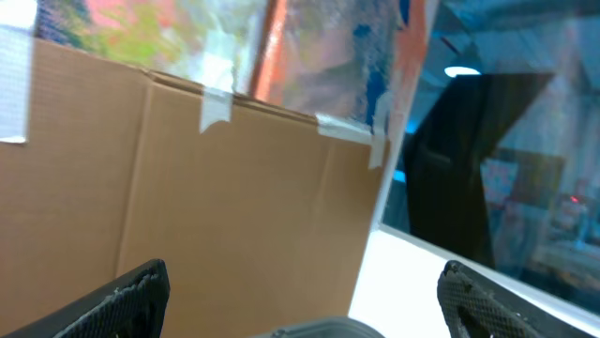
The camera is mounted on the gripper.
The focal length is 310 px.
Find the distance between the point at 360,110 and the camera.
27.9 inches
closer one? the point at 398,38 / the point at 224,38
The point at 224,38
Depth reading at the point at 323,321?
19.5 inches
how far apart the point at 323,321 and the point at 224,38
19.0 inches
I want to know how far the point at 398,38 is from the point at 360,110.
8.2 inches
